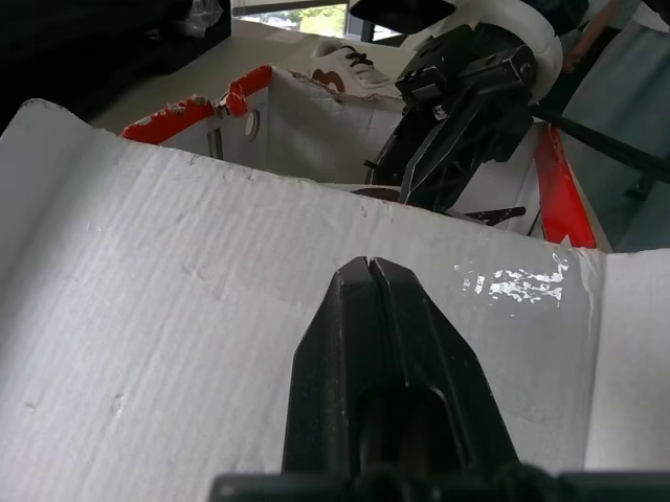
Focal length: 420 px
Q: Which sits closer to the camera, the surface at (650, 339) or the surface at (48, 217), in this frame?
A: the surface at (650, 339)
Q: Which sits closer to the camera, the surface at (488, 129) or the surface at (32, 174), in this frame?
A: the surface at (32, 174)
Q: Which sits closer to the camera, the surface at (120, 469) or the surface at (144, 260), in this frame?
A: the surface at (120, 469)
